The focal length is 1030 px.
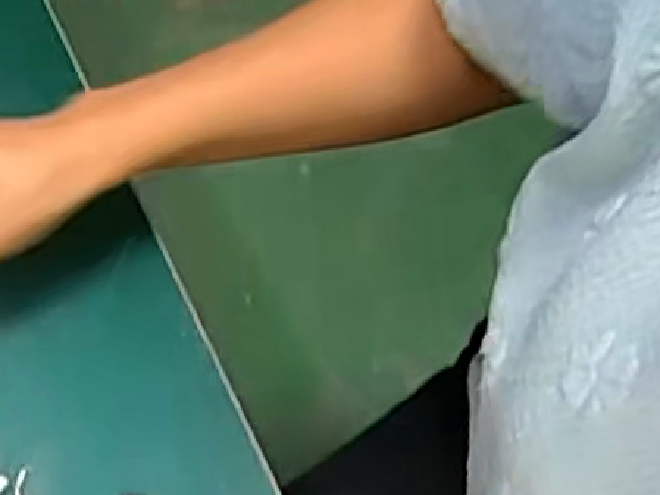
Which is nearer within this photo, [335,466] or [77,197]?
[77,197]

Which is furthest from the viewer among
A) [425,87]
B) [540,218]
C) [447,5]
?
[425,87]

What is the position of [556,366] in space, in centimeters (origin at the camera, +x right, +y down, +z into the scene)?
(6.0, 3.2, 28.0)

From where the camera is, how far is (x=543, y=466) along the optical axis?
27.9 centimetres

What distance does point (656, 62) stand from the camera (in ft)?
0.830

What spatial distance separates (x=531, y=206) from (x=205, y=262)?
36.65 inches

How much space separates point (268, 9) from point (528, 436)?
1.337 m

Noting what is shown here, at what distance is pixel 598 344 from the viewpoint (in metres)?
0.268

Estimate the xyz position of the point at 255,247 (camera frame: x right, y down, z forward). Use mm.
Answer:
(-91, 0, 1243)

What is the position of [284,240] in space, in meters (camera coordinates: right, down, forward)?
(-0.056, -0.009, 1.258)

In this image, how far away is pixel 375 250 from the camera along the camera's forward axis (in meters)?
1.298

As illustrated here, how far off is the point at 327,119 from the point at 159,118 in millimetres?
74

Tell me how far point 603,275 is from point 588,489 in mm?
55

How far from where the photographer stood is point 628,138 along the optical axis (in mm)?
273

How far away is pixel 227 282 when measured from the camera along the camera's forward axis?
4.096 ft

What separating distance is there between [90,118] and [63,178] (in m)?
0.028

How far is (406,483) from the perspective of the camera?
564 millimetres

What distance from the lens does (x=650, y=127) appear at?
270 millimetres

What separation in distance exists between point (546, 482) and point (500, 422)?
2.6cm

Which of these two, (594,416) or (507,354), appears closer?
(594,416)

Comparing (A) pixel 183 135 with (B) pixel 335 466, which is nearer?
(A) pixel 183 135

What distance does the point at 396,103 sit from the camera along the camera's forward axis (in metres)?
0.450

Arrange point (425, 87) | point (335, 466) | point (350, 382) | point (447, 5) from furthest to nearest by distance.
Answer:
point (350, 382) > point (335, 466) > point (425, 87) > point (447, 5)
